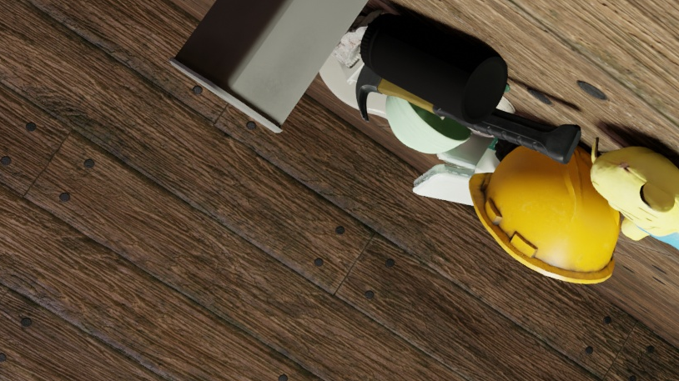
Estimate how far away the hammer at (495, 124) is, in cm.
97.8
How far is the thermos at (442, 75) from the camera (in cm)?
95.8
